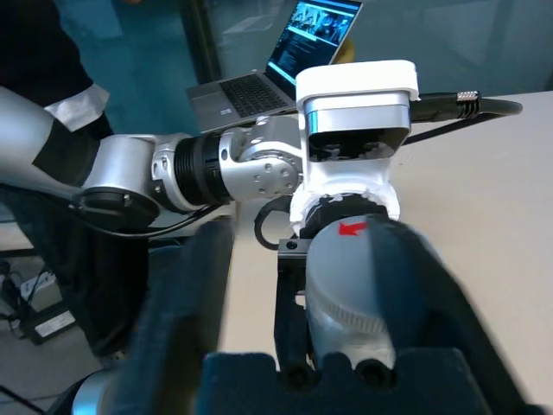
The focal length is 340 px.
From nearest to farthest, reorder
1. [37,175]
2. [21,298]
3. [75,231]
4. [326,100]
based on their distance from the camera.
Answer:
1. [326,100]
2. [37,175]
3. [75,231]
4. [21,298]

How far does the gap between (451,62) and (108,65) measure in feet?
4.132

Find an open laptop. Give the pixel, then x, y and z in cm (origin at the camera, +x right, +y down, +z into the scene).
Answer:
(277, 60), at (1.6, -31.7, 72.7)

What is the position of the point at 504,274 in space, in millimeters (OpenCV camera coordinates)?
(233, 66, 334)

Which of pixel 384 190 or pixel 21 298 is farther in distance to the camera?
pixel 21 298

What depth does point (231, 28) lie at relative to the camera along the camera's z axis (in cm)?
115.1

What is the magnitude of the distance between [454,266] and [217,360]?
35.0cm

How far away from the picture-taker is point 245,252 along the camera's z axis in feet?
1.311

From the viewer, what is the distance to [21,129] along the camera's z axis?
0.882 ft

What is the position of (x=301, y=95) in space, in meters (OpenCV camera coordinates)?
(0.017, -0.060, 0.180)

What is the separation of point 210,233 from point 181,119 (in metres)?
1.383

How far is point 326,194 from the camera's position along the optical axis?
21.8cm

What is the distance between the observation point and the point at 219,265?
103 mm

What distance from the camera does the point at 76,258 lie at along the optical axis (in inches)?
31.60

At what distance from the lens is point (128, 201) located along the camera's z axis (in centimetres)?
29.7

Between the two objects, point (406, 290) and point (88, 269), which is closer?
point (406, 290)

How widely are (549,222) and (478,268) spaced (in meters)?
0.120

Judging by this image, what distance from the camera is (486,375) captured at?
6.9cm
